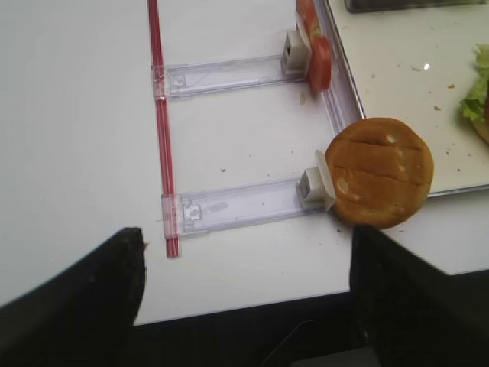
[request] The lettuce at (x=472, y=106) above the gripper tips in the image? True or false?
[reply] True.
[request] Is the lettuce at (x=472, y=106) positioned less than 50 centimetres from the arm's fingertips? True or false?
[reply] True.
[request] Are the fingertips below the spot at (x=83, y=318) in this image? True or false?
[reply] False.
